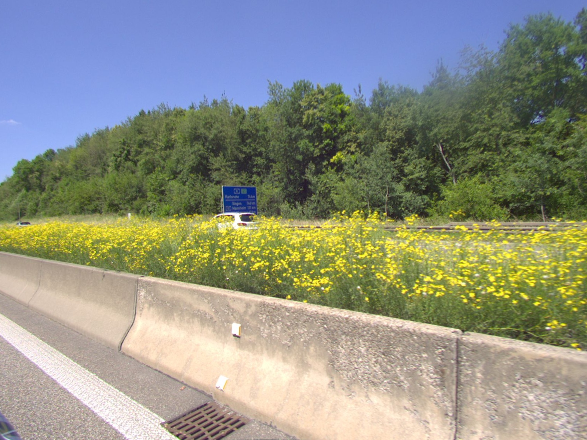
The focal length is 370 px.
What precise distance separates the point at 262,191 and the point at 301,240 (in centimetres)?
4140

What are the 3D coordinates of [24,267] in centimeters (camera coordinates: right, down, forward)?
(-537, 92, 697)

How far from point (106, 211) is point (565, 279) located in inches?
2705

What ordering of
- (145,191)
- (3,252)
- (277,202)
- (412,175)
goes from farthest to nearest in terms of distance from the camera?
(145,191) > (277,202) > (412,175) > (3,252)

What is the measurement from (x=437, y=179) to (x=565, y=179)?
11406 millimetres

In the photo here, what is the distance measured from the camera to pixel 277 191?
50375 millimetres

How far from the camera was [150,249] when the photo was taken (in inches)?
171

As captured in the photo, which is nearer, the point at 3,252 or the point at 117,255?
the point at 117,255

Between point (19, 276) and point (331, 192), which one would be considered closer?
point (19, 276)

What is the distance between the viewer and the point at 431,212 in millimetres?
31775

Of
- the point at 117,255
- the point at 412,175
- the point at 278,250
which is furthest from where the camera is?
the point at 412,175

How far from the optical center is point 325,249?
3.45m

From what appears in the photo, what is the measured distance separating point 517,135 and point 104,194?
65.6 m

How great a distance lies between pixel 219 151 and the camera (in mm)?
49607

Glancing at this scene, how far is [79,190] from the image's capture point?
232ft

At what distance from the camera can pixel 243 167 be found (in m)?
55.5

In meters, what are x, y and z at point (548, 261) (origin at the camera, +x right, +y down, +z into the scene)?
(1.55, 0.25, 2.35)

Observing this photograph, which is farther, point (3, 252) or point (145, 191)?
point (145, 191)

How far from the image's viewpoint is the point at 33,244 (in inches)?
275

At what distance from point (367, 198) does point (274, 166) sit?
1446 centimetres

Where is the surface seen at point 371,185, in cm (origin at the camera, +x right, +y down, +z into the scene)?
(813, -352, 3904)

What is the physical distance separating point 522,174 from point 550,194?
213cm

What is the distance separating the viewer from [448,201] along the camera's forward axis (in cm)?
3054
